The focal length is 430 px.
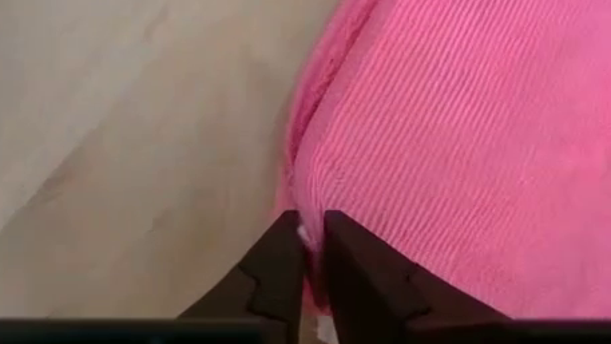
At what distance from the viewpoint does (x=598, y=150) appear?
14.0 cm

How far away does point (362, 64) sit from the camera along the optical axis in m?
0.13

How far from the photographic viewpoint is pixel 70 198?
0.363ft

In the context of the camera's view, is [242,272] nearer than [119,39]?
Yes

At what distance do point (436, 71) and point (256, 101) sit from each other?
0.06 meters

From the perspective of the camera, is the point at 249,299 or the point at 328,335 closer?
the point at 249,299

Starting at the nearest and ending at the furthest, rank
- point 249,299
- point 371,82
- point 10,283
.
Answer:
point 249,299, point 10,283, point 371,82

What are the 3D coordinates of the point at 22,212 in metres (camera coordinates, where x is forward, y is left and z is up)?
(0.108, 0.073, -0.010)

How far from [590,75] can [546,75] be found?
1.7 centimetres

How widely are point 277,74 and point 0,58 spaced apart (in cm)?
7.6

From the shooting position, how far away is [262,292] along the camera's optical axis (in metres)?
0.07

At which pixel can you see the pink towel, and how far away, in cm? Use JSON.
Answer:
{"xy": [522, 110], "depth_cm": 13.5}

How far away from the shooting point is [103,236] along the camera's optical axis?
11.1cm

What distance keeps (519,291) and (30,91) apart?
146mm

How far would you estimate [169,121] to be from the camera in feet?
0.39

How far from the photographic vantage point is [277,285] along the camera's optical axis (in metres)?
0.07

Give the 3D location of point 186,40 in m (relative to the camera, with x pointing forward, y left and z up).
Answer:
(0.123, 0.035, 0.038)

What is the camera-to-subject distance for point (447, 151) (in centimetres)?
12.9
